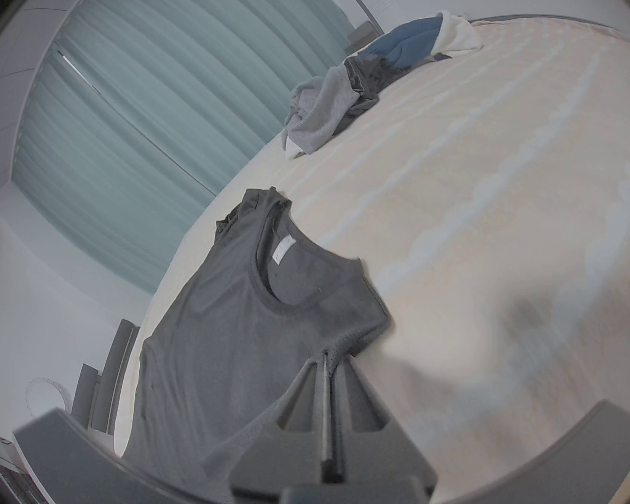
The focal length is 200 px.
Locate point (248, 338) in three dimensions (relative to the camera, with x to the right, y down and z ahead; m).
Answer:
(-0.058, 0.074, 0.156)

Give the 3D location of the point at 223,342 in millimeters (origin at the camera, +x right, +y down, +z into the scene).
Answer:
(-93, 90, 178)

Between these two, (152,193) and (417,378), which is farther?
(152,193)

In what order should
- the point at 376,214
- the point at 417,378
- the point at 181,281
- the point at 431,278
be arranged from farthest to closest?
the point at 181,281 → the point at 376,214 → the point at 431,278 → the point at 417,378

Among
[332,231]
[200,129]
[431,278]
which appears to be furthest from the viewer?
[200,129]

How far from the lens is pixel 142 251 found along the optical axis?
1.74m

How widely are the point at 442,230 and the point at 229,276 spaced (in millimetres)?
246

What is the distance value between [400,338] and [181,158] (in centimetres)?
182.6

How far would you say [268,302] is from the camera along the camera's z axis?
16.2 centimetres

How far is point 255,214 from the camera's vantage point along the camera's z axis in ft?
1.08

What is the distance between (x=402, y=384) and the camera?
7.7 cm

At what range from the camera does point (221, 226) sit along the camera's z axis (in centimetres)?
40.9

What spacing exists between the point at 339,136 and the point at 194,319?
0.38 m

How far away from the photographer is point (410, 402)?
70 mm

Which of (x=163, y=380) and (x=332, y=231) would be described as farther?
(x=163, y=380)

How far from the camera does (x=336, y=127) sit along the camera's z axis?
0.32 metres

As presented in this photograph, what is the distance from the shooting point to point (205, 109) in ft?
3.75

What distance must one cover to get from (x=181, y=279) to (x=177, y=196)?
4.403ft

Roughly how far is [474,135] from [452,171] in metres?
0.05

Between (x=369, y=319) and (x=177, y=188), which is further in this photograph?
(x=177, y=188)

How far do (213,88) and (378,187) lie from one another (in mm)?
1622

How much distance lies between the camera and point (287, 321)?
136mm

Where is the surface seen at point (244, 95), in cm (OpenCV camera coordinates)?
(-51.1, -111.2, 114.3)
